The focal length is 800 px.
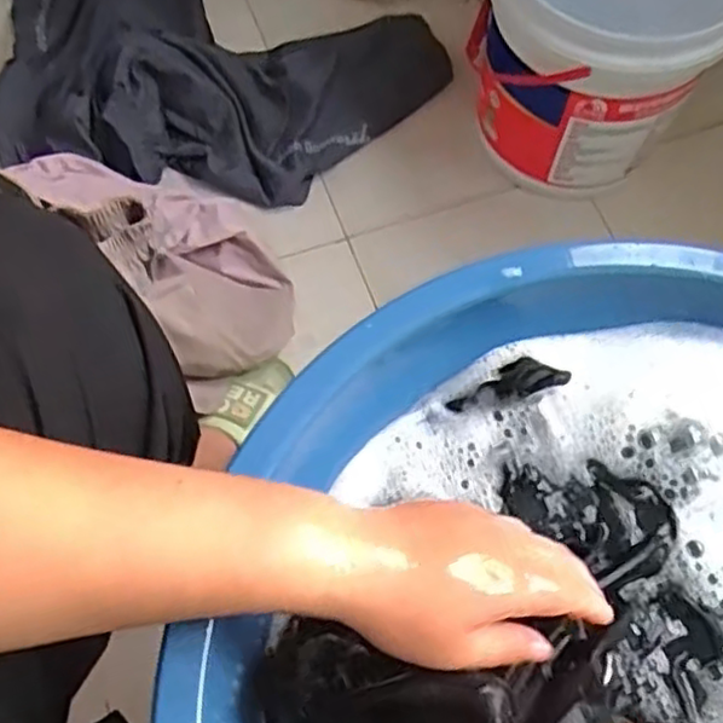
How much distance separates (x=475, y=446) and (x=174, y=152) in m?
0.641

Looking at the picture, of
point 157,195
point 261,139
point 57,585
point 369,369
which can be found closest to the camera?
point 57,585

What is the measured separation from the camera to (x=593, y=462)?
462 millimetres

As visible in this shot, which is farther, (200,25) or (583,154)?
(200,25)

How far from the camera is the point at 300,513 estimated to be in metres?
0.341

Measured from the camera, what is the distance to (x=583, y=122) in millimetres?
854

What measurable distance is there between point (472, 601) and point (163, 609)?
0.130 m

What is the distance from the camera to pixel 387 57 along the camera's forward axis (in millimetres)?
1041

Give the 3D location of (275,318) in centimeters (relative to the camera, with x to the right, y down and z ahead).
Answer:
(-9.0, -4.4, 83.7)

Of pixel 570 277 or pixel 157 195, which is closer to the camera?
pixel 570 277

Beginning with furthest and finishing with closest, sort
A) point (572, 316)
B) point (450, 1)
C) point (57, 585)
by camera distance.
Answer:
point (450, 1) → point (572, 316) → point (57, 585)

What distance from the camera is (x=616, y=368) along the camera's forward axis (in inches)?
18.80

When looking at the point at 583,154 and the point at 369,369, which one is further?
the point at 583,154

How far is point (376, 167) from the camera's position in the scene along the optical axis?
0.996 m

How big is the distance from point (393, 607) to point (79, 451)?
14.6 centimetres

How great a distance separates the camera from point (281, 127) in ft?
3.217

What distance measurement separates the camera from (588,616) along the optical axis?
37.3 centimetres

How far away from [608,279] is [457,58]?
76.9 cm

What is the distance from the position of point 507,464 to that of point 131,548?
0.769 ft

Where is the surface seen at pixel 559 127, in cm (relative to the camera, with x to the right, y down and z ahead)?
(21.0, -24.8, 86.1)

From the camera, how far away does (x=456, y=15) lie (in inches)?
44.01

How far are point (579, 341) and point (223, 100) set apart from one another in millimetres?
655

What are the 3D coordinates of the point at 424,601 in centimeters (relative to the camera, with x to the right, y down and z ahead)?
(2.7, 10.1, 32.9)
